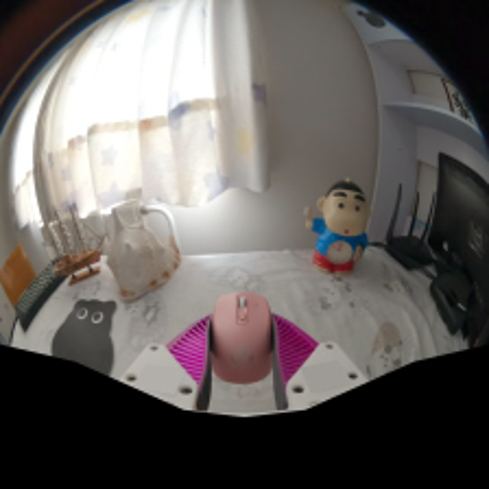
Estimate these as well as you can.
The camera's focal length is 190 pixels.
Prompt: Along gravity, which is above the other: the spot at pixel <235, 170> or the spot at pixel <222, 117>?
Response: the spot at pixel <222, 117>

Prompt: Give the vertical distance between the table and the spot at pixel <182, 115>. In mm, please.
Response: 392 mm

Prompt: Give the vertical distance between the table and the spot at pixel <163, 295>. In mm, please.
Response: 0 mm

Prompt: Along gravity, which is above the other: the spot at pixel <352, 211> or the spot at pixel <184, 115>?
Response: the spot at pixel <184, 115>

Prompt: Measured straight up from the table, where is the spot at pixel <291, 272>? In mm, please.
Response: 0 mm

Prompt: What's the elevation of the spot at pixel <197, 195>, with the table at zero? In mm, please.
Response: 144 mm

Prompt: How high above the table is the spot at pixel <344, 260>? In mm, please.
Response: 45 mm

